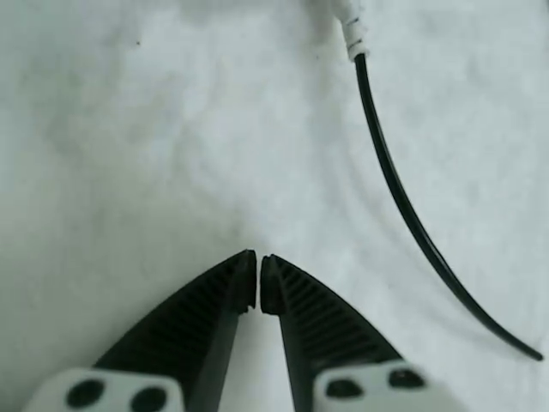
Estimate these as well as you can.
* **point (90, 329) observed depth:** 5.3 in.
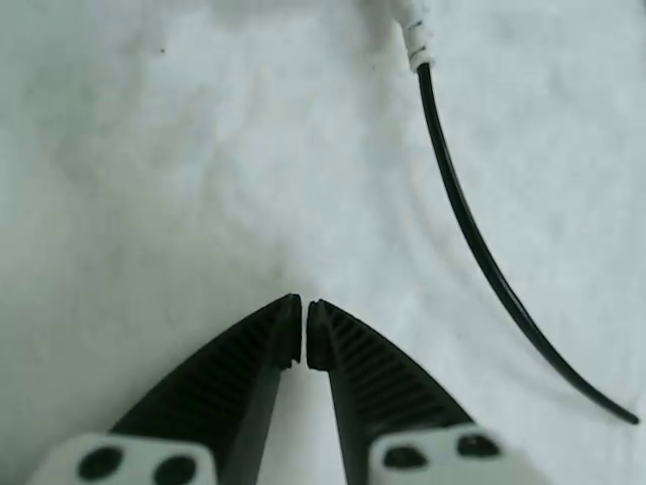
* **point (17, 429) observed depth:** 5.2 in.
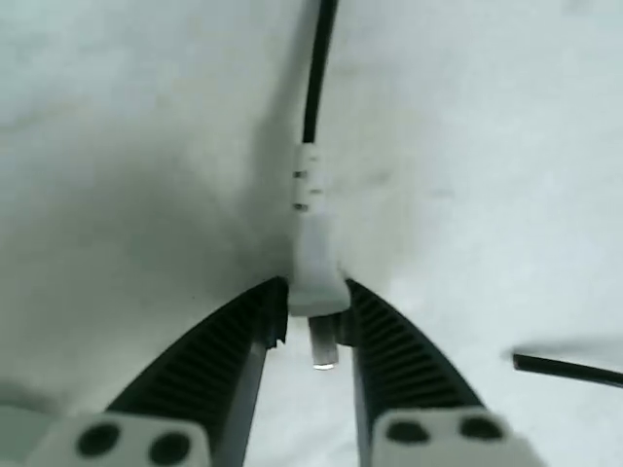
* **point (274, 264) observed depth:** 5.0 in.
